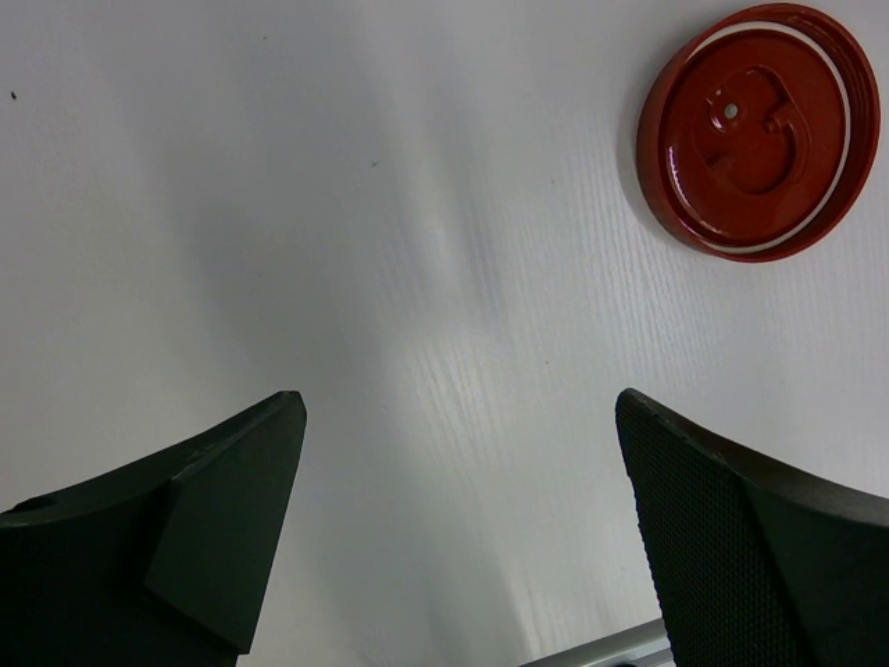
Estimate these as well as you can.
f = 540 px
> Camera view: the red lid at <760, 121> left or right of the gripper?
Right, I think.
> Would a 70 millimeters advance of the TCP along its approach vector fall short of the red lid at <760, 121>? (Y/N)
Y
